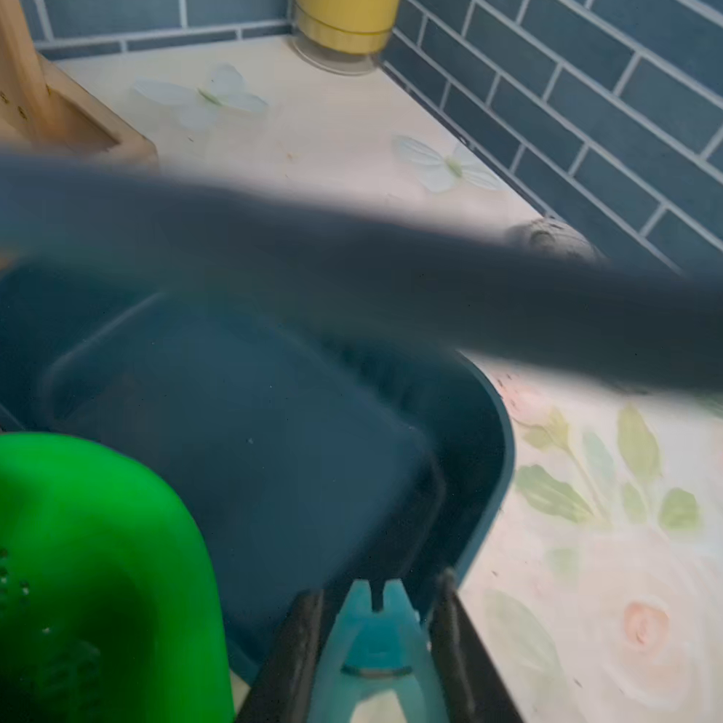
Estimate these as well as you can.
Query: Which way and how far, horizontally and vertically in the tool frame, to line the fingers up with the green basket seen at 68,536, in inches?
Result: 3.9 inches left, 1.7 inches down
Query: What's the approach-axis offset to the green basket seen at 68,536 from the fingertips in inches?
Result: About 2.0 inches
